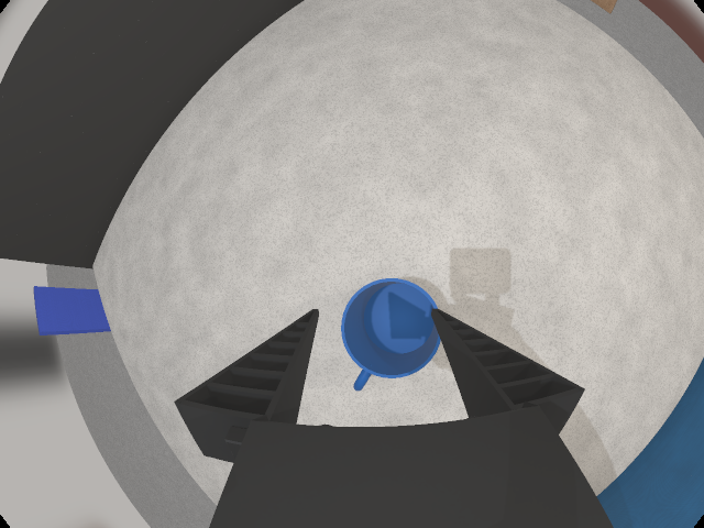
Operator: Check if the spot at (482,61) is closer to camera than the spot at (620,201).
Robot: No
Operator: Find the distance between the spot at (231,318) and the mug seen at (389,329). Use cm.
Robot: 23.4 cm
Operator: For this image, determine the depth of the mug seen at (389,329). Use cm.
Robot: 30.6 cm
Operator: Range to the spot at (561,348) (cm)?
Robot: 25.0 cm
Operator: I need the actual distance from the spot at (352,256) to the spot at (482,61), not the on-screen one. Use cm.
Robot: 37.4 cm
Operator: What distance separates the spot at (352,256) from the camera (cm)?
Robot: 33.0 cm
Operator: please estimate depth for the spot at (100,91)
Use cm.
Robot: 27.8 cm
